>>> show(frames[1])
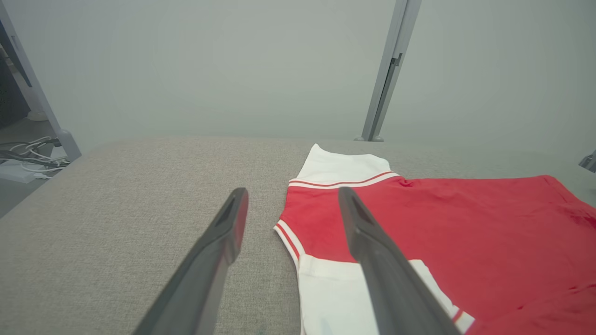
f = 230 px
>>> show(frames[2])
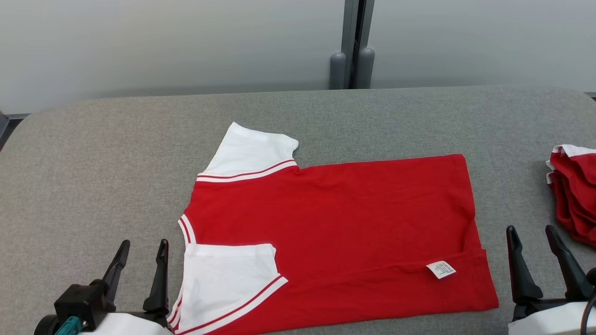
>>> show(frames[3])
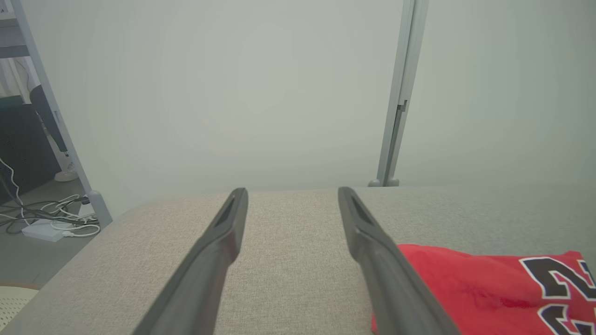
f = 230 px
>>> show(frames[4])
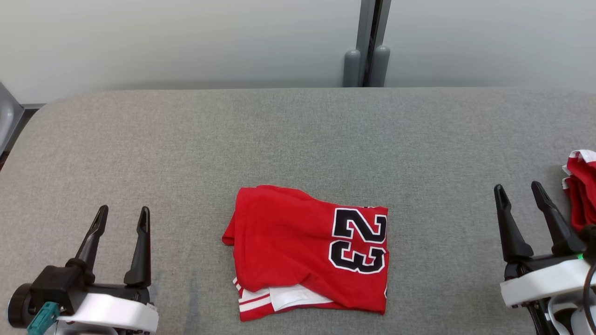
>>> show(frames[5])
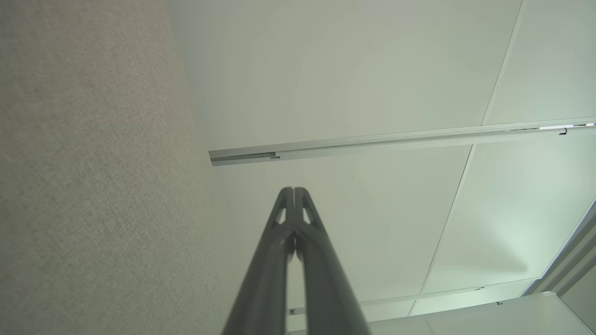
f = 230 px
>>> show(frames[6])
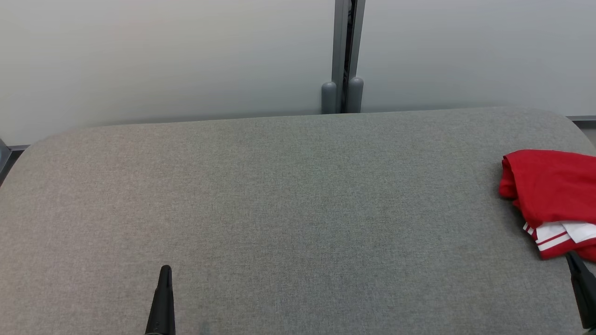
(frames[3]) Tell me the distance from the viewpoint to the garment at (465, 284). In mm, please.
208
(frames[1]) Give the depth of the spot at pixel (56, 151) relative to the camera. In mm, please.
993
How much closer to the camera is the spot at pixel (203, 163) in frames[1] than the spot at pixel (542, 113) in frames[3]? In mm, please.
374
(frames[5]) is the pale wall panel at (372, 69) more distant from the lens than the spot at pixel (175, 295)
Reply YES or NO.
YES.
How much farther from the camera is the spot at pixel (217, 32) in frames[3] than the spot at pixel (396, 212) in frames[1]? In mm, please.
301
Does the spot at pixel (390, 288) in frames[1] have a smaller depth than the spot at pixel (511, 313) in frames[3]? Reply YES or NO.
YES.
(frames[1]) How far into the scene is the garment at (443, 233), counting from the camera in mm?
264
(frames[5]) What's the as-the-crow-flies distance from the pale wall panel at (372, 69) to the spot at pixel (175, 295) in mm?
626
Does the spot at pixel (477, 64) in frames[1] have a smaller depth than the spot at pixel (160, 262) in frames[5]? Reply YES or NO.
NO.
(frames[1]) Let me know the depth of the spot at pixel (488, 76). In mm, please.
697
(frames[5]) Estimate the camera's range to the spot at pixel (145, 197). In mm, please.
223
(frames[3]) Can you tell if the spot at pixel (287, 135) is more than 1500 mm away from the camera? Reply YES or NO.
NO.
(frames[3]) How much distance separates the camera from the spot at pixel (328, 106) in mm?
686
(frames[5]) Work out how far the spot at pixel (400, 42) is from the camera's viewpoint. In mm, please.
551
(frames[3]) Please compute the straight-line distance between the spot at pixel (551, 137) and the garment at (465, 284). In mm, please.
966
